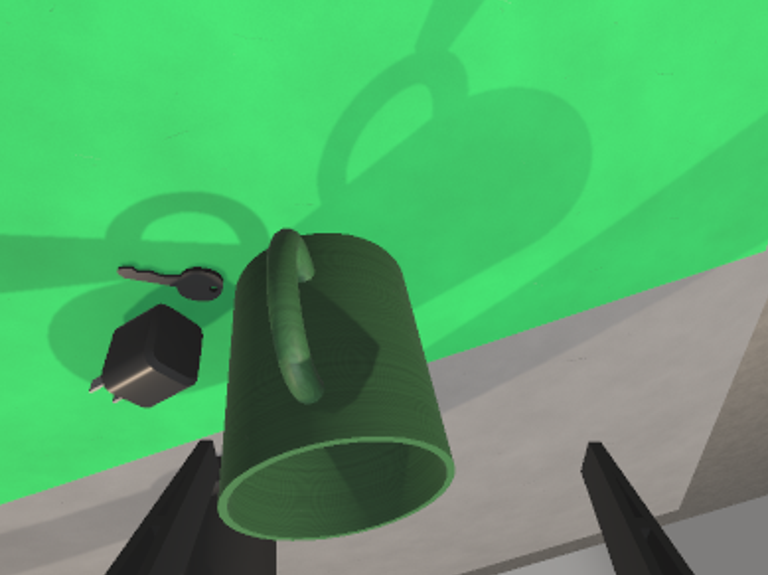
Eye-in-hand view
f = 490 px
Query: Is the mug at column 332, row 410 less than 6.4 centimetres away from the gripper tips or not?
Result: Yes.
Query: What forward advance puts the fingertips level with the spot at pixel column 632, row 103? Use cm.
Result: Roughly 11.8 centimetres.
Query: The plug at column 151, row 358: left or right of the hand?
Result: Left.
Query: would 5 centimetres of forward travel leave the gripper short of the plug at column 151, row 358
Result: Yes.
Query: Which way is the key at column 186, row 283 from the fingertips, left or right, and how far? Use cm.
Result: Left 9.8 centimetres.
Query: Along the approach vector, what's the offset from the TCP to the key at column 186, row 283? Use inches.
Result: Roughly 3.8 inches.
